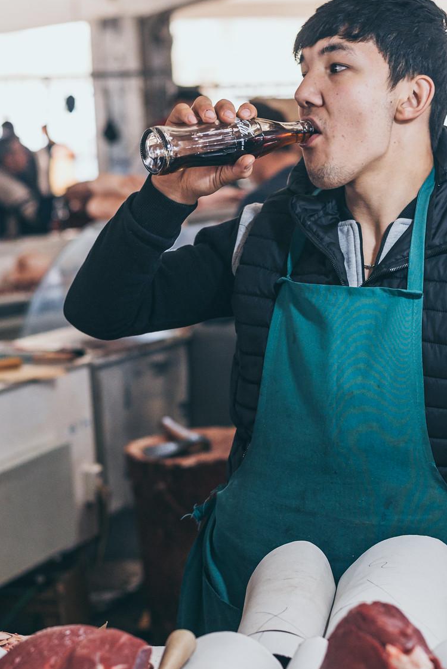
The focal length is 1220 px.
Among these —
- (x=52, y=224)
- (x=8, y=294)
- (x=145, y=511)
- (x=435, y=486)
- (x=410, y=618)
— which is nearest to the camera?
(x=410, y=618)

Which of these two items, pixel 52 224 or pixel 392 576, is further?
pixel 52 224

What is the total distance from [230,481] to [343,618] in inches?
34.1

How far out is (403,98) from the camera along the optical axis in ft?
6.70

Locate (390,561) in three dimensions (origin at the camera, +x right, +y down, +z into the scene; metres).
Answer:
(0.22, 0.30, 1.60)

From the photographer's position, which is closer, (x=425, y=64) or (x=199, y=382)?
(x=425, y=64)

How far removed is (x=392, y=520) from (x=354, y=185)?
0.57 meters

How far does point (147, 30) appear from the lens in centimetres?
1105

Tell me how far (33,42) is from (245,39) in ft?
16.1

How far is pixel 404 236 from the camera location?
205 cm

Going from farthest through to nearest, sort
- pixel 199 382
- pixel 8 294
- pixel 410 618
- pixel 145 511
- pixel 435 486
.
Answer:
pixel 8 294
pixel 199 382
pixel 145 511
pixel 435 486
pixel 410 618

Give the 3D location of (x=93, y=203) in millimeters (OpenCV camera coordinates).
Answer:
(-801, -806, 7610)

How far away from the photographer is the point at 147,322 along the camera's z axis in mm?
2304

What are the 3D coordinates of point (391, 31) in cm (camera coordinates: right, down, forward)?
(27, -49, 202)

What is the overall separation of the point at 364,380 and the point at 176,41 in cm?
2194

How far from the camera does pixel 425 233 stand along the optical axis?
204cm

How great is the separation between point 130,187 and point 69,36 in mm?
12220

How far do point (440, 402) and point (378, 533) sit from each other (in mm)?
241

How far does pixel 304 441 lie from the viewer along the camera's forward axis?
2044 millimetres

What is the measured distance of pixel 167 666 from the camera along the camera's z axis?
1.41m

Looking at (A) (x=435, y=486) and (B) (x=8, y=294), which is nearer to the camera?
(A) (x=435, y=486)

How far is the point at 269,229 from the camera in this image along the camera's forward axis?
2211 millimetres

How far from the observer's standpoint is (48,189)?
373 inches
